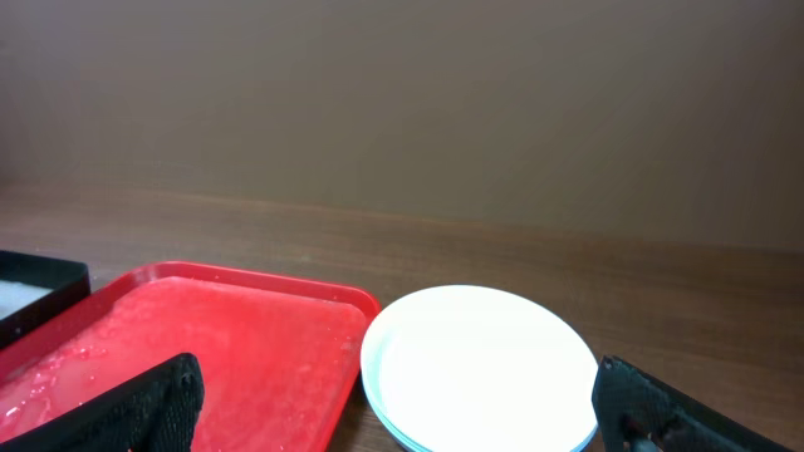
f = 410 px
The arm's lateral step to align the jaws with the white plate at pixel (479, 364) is 2.7 inches right.
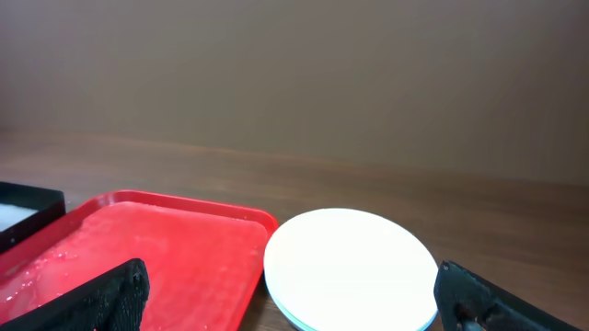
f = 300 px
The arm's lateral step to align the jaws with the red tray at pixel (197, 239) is 4.9 inches left.
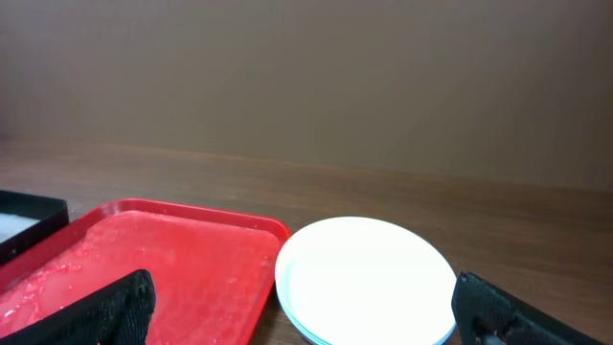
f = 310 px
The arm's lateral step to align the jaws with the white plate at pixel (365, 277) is 2.7 inches right.
